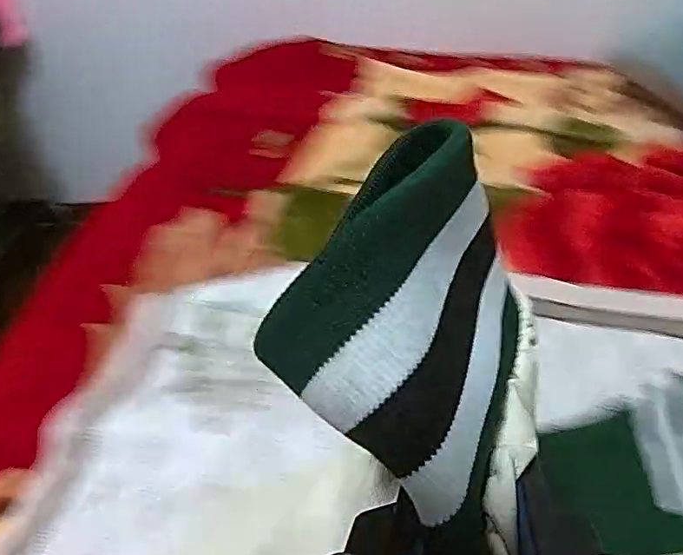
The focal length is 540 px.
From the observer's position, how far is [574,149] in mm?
646

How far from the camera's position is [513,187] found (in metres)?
0.598

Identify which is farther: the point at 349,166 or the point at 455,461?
the point at 349,166

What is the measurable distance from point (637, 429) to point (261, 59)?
90.5cm

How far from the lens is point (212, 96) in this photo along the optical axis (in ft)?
2.831

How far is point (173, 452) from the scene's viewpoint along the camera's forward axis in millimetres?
408

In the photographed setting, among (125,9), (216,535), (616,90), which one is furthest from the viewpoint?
(125,9)

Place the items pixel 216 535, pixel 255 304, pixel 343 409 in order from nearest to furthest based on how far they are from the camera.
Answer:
pixel 343 409 < pixel 216 535 < pixel 255 304

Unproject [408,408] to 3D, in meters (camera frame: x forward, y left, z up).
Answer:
(0.078, -0.010, -0.020)

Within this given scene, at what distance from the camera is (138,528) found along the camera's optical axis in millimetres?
364

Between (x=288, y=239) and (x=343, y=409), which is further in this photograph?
(x=288, y=239)

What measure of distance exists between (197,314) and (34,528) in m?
0.257

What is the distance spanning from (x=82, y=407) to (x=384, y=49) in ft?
2.715

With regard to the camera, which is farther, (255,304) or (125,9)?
(125,9)

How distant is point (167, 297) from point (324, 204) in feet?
0.674

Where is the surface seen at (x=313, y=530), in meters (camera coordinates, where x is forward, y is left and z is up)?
(0.344, 0.026, -0.174)

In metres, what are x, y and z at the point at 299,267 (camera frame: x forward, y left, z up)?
(0.536, 0.042, 0.011)

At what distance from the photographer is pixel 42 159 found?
148.4cm

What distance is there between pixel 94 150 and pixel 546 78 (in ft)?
3.986

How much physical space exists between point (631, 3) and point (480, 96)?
360 mm

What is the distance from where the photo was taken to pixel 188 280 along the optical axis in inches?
21.33

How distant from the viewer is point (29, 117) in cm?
137.5

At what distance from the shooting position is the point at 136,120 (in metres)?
1.288
